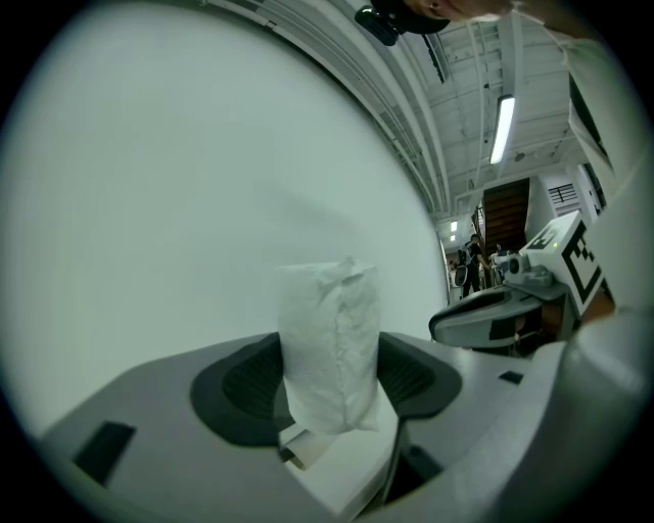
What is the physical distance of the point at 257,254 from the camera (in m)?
0.22

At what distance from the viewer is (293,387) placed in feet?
0.26

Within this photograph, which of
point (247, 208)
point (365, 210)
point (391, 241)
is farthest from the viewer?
point (391, 241)

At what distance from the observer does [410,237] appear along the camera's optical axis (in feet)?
3.31

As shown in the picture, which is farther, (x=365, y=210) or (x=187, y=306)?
(x=365, y=210)

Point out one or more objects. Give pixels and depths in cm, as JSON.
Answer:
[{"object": "roll", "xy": [330, 343], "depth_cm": 7.2}]

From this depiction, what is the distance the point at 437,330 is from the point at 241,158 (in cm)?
37.1

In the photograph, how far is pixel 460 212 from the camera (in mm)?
3242

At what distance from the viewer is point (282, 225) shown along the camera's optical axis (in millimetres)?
262

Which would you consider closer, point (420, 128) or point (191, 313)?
point (191, 313)

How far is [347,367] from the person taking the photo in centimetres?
7.3

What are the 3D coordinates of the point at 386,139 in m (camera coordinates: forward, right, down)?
(1.343, 0.634, -1.303)

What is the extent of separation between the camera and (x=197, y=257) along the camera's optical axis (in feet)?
0.52

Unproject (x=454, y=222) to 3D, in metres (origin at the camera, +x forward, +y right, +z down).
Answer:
(3.853, 3.853, -1.175)

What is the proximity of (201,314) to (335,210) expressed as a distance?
35.6 cm

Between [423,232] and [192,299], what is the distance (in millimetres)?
1984

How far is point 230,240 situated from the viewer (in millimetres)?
192

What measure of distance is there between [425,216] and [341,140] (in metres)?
2.35
